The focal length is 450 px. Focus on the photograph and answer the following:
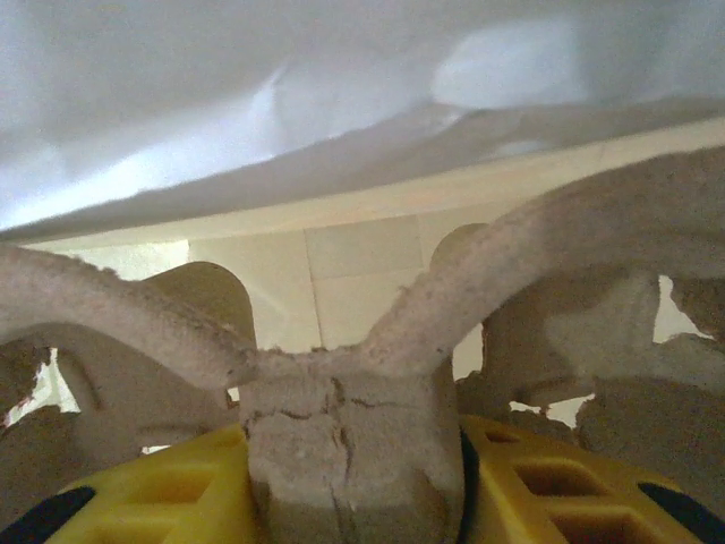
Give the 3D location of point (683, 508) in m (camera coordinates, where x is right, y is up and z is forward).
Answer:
(0.042, -0.030, 0.057)

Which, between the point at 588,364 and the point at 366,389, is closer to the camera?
the point at 366,389

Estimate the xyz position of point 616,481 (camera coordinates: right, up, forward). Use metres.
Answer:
(0.037, -0.030, 0.063)

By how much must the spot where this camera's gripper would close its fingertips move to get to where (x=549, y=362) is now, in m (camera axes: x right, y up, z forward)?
(0.040, 0.016, 0.003)

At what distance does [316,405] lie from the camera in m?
0.062

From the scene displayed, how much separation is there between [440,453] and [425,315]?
20mm

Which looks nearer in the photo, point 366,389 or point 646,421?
point 366,389

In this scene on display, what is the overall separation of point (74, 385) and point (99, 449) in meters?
0.016

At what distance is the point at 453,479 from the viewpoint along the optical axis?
0.209ft

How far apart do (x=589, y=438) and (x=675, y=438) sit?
0.018 m

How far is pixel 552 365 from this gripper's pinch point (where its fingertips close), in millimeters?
44

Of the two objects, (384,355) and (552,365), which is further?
(552,365)

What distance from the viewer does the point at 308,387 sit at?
64 mm

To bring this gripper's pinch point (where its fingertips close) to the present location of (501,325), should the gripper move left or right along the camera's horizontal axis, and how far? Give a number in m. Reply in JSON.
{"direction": "right", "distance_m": 0.029}

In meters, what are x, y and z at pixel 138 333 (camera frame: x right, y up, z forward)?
(-0.031, -0.009, 0.064)

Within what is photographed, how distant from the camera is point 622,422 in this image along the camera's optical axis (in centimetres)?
10.2

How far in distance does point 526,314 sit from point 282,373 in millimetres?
54

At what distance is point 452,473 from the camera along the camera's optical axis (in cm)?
6.4

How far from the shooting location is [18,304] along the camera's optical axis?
0.066 meters

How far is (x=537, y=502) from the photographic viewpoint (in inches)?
2.32

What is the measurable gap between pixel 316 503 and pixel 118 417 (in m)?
0.060

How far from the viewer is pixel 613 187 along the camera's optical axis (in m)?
0.062

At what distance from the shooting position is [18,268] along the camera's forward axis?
0.207 ft
